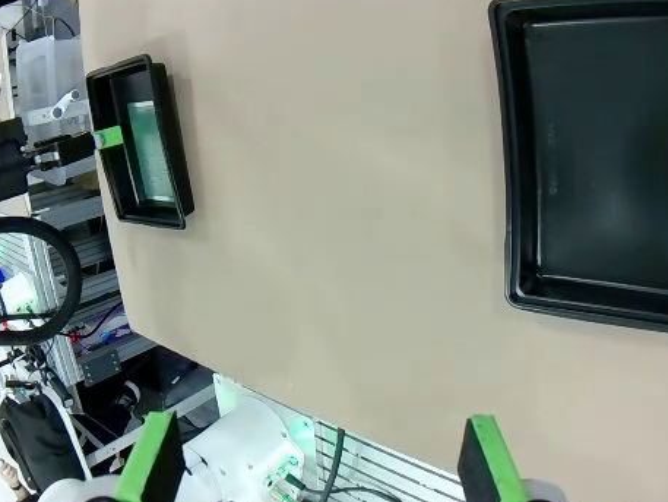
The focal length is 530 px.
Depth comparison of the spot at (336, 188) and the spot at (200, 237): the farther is the spot at (200, 237).
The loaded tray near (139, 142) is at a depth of 59 cm.
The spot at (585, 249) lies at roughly 31 cm from the camera.
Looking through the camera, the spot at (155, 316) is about 70 cm away.
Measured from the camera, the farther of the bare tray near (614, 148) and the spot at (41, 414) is the spot at (41, 414).
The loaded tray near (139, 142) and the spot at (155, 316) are 25 cm apart.
